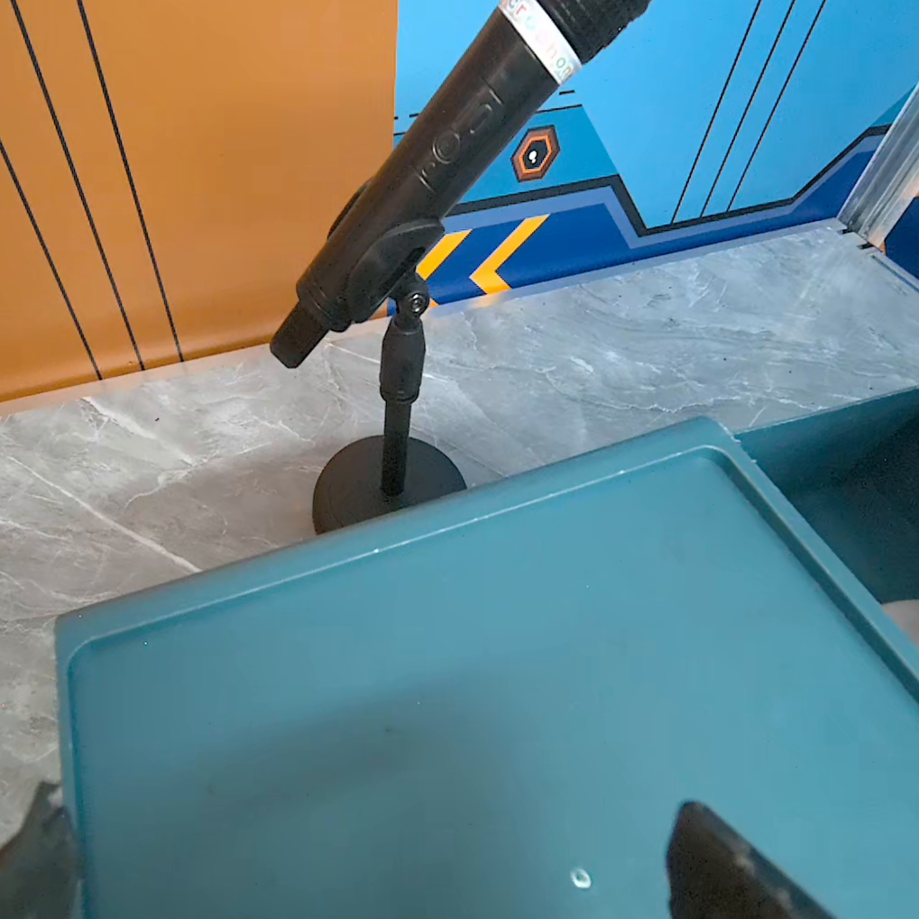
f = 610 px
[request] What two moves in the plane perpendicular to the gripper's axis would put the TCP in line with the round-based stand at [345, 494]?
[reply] 2.4 centimeters left, 10.7 centimeters down
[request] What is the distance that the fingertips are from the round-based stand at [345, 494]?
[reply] 34.2 centimeters
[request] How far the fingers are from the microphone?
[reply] 23.7 centimeters
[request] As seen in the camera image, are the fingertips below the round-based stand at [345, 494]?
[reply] yes
